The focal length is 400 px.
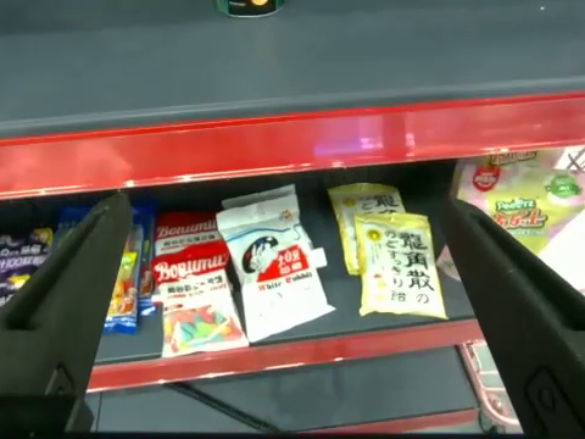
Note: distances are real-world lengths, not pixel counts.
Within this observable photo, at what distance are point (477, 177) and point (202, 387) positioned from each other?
2.392ft

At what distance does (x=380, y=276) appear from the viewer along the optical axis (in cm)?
64.3

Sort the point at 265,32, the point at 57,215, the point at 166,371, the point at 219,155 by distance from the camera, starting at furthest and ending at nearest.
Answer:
the point at 57,215
the point at 166,371
the point at 265,32
the point at 219,155

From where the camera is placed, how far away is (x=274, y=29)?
34.6cm

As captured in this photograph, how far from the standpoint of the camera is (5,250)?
2.107 ft

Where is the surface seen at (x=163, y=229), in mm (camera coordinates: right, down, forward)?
(-230, 19, 691)

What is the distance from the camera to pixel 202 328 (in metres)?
0.582

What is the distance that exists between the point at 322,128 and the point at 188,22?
0.593ft

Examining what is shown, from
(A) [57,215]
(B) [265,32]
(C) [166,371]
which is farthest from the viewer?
(A) [57,215]

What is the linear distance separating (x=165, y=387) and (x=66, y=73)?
801mm

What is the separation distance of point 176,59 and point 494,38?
25.9 cm

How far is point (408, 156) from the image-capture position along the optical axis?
0.965ft

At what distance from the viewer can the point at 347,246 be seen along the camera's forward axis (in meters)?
0.691

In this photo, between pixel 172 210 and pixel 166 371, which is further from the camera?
pixel 172 210

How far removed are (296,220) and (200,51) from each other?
1.273 ft

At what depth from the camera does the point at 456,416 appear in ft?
3.075

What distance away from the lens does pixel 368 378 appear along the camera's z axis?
3.147 ft

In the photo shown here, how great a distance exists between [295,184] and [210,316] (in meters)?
0.296

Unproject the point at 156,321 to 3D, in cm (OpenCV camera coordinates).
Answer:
(-20.9, 15.7, 59.1)

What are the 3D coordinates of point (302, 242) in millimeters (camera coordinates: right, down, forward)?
(14, 37, 648)

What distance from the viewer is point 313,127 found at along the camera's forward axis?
273mm

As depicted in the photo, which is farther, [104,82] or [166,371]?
[166,371]

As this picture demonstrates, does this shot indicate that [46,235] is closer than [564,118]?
No
